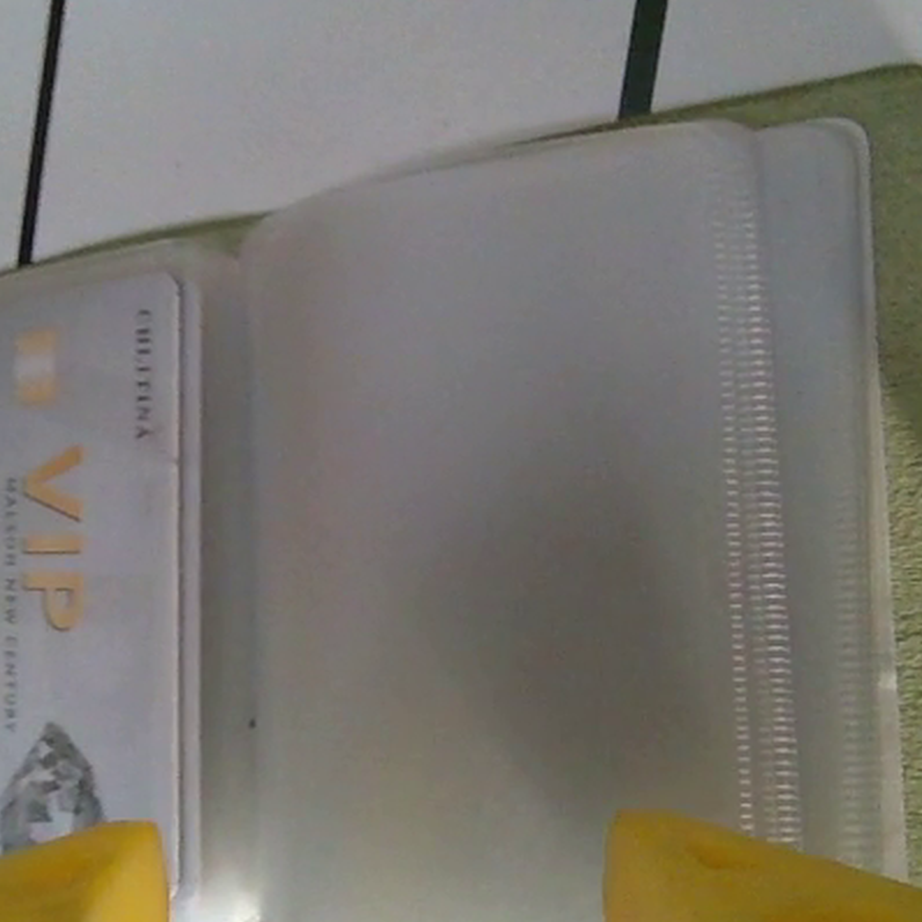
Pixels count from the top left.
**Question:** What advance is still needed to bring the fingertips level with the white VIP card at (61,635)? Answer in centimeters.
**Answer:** 4.5 centimeters from the fingertips.

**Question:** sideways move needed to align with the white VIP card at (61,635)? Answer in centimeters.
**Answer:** Around 4.6 centimeters left.

